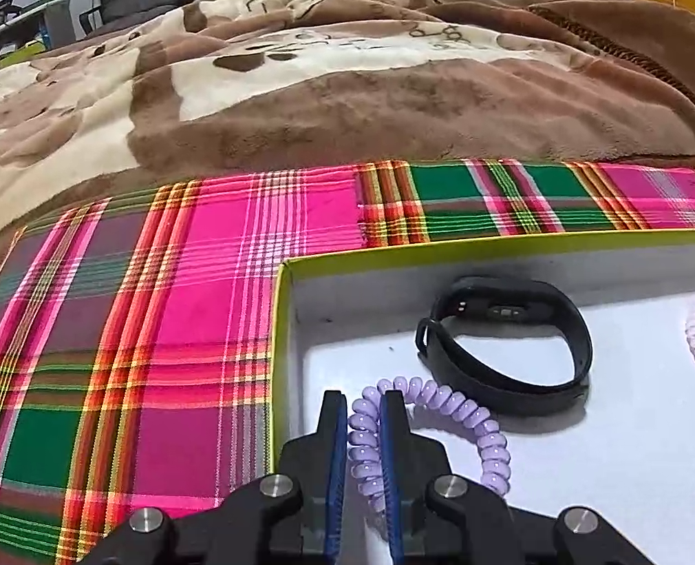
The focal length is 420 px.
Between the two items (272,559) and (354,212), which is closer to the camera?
(272,559)

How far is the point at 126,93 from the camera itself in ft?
1.700

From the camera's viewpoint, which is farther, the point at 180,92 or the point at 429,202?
the point at 180,92

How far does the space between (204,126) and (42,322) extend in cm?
32.0

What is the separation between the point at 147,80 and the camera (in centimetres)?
54.1

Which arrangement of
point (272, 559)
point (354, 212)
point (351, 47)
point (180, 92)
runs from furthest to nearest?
point (351, 47)
point (180, 92)
point (354, 212)
point (272, 559)

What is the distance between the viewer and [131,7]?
5.233 feet

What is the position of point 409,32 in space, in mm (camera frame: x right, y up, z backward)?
(115, 490, -717)

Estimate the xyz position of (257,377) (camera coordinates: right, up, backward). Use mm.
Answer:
(-35, -36, -156)

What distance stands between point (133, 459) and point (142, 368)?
0.134 ft

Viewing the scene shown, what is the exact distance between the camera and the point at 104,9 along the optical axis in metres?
1.588

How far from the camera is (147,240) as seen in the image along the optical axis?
216mm

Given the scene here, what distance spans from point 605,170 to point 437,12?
2.734ft

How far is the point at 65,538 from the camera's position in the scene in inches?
4.20

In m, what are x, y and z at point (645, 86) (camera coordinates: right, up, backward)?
(0.499, 0.339, -0.529)

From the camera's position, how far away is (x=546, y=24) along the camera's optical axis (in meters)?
0.691

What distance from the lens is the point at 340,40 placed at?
66.1 cm

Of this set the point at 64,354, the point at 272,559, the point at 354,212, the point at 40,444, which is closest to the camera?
the point at 272,559

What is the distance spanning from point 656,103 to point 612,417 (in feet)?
2.139

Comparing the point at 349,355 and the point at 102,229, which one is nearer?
the point at 349,355

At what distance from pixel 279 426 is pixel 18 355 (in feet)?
0.508

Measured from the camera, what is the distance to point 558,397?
5.10 inches

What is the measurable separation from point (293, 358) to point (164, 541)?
3.61 inches
